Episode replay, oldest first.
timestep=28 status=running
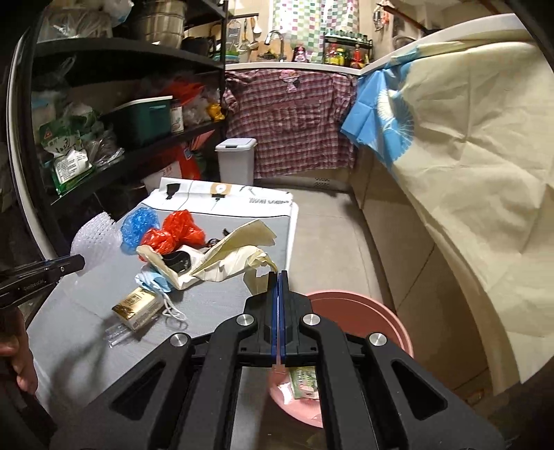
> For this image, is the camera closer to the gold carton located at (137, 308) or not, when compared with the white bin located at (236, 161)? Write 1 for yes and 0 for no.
1
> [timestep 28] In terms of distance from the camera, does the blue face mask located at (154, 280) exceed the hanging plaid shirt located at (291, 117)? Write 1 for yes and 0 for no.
0
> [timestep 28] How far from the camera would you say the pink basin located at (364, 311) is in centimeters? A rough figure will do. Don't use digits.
thirty-six centimetres
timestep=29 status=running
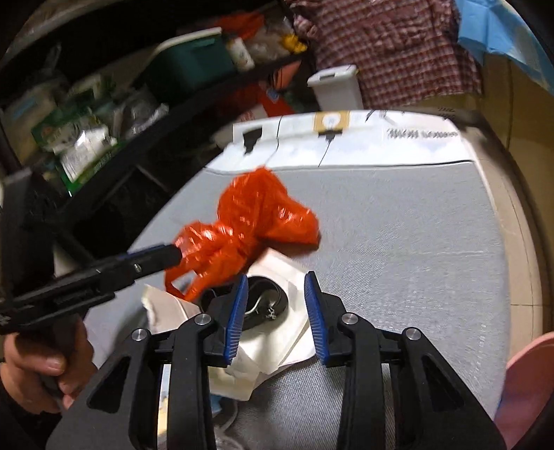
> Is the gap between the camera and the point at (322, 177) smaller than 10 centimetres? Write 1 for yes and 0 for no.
0
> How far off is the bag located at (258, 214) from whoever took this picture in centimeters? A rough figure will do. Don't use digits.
seventeen centimetres
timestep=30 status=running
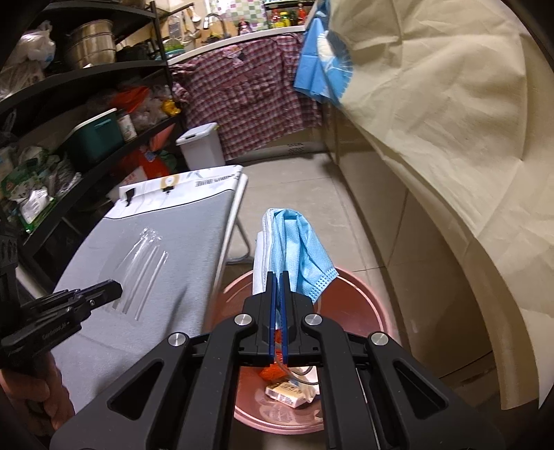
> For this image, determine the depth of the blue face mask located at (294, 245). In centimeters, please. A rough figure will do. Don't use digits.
fifteen centimetres
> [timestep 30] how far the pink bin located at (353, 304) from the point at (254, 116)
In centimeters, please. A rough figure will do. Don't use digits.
one hundred thirteen centimetres
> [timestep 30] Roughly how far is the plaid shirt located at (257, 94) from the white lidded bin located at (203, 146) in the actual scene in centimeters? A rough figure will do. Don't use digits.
forty-two centimetres
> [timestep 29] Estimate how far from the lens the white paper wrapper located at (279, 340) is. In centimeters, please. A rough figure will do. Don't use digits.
thirteen centimetres
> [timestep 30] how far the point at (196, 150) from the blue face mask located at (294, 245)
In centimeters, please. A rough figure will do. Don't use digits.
one hundred five centimetres
